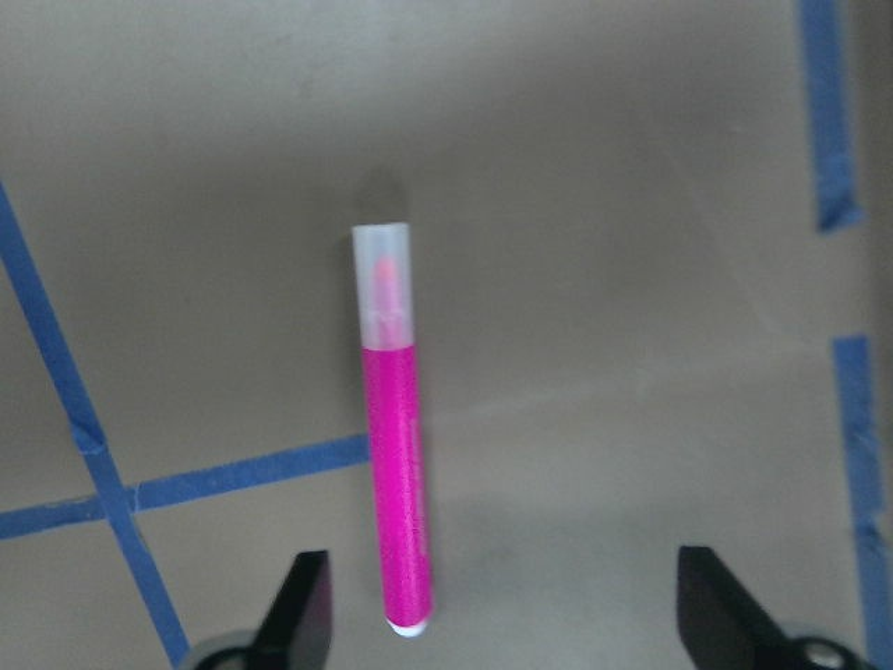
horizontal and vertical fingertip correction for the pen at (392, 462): left: 1.3 in, up: 0.3 in
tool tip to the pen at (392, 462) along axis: 2.5 in
